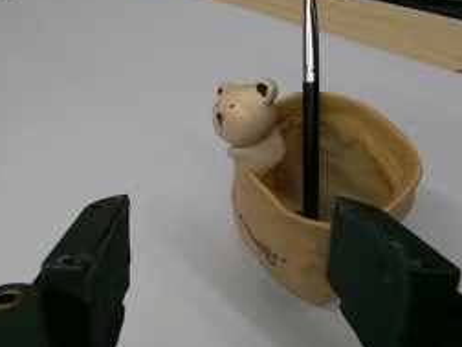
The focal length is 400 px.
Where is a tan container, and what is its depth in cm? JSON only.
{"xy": [369, 158], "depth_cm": 18.9}
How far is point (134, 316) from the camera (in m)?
0.22
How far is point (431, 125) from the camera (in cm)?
26.0
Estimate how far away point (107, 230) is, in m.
0.08
